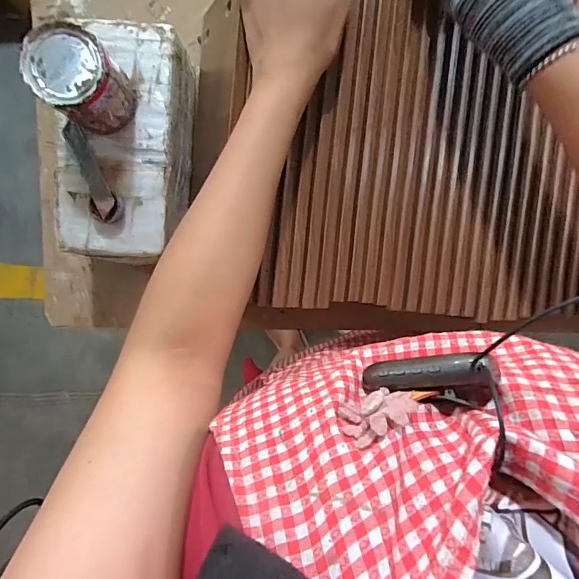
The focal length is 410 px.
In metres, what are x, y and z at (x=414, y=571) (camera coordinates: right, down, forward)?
(0.046, 0.103, 0.149)

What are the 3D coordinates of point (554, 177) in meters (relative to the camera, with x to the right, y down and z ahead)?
(0.248, -0.105, 0.382)

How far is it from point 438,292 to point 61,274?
1.436ft

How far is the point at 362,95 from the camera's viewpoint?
38.2 cm

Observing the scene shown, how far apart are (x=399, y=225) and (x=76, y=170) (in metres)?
0.32

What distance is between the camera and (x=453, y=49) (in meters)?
0.38

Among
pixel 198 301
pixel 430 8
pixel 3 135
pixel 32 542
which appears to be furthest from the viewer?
pixel 3 135

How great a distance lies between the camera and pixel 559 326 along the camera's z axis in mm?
509

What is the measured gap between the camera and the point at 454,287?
1.280ft

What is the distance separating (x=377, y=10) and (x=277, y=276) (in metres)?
0.26

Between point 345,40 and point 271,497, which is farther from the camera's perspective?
point 345,40

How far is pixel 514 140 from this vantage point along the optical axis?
38.3cm

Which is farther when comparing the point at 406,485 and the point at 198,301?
the point at 198,301

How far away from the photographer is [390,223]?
1.272 feet

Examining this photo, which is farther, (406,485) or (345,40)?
(345,40)

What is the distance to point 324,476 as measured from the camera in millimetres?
172

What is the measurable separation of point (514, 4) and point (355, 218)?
19.4cm

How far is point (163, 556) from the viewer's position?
0.18 metres

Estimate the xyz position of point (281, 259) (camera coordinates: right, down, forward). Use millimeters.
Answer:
(-8, -29, 393)

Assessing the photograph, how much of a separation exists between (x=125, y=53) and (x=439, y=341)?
38.5 centimetres

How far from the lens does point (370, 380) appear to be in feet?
0.73

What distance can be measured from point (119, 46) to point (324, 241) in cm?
27.1

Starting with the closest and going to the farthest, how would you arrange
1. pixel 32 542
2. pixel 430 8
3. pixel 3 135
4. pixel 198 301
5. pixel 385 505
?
pixel 385 505 → pixel 32 542 → pixel 198 301 → pixel 430 8 → pixel 3 135
